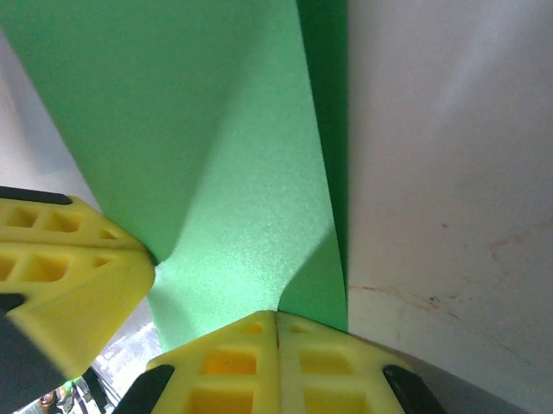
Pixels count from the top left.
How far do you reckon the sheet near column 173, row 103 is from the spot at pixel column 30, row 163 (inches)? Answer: 6.0 in
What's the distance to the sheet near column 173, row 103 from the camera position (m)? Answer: 0.079 m
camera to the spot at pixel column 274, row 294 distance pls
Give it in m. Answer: 0.087 m
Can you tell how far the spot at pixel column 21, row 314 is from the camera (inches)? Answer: 3.3 in
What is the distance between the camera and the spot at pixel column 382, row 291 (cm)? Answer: 6.5 cm
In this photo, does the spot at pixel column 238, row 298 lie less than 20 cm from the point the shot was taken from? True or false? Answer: true
